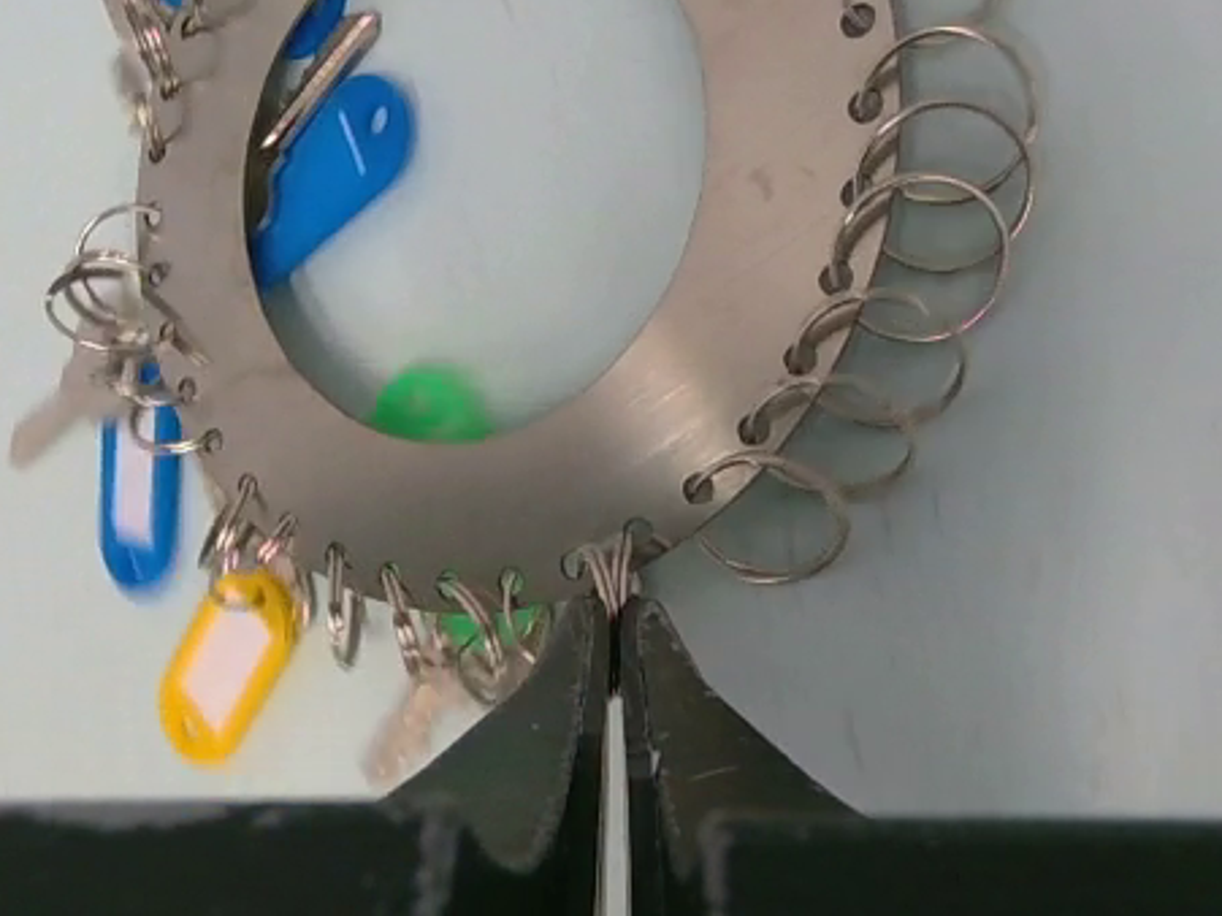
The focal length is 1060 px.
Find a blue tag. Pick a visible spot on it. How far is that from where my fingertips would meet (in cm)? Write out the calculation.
Where the fingertips would meet: pixel (618, 620), depth ≈ 14.9 cm
Blue tag: pixel (348, 155), depth ≈ 19.5 cm
Forward = object depth - fingertip depth = 19.5 - 14.9 = 4.6 cm
Right of the fingertips ≈ -5.0 cm
Down from the fingertips ≈ -8.0 cm
Total distance = √(forward² + right² + down²) = √(4.6² + (-5.0)² + (-8.0)²) = 10.5 cm
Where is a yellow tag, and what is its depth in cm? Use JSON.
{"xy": [231, 657], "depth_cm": 21.5}
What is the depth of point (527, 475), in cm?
17.9
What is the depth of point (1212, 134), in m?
0.141
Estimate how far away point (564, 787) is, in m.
0.082
